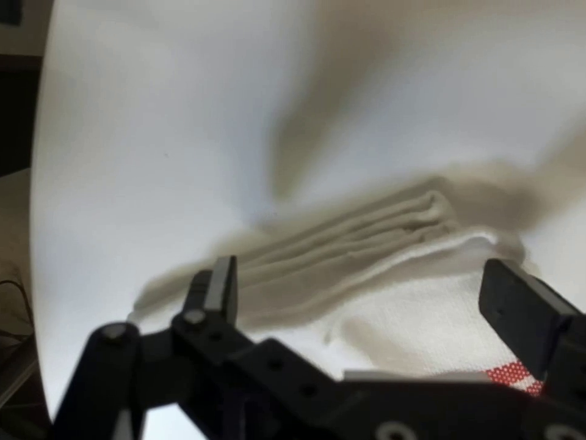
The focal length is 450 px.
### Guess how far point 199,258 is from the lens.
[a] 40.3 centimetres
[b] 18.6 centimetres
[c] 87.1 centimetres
b

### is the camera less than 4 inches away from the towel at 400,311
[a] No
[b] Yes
a

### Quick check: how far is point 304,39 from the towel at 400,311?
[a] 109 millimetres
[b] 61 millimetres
a

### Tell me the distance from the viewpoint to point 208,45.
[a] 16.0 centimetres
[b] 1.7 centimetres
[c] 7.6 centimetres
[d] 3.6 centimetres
a

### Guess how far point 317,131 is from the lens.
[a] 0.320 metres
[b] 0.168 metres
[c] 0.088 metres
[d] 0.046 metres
b

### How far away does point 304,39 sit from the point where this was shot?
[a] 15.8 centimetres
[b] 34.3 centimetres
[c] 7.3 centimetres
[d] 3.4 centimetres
a

